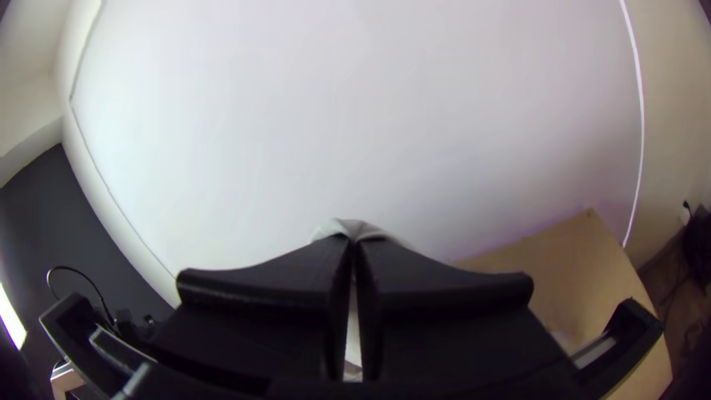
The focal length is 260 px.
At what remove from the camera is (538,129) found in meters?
0.403

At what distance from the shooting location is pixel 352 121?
0.463 metres

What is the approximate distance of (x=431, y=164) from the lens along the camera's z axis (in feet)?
1.558

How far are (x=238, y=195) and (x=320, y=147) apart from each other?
0.260m

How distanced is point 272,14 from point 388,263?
0.478 meters

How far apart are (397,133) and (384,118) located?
37mm

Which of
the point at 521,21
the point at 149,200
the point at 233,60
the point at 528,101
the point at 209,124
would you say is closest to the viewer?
the point at 521,21

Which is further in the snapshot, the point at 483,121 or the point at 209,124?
the point at 209,124

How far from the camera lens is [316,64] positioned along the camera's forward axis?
0.426 meters

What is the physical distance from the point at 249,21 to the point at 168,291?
1.515m

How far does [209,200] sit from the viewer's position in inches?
24.08

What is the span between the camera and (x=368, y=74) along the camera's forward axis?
1.383 ft

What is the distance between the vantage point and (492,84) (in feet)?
1.276

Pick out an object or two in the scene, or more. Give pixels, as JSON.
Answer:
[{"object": "t-shirt", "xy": [352, 228]}]

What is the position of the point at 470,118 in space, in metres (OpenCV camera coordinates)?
(0.212, -0.093, 0.423)

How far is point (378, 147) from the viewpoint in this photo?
478mm

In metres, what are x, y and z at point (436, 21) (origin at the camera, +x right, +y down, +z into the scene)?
(0.139, -0.250, 0.361)

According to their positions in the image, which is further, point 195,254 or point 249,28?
point 195,254
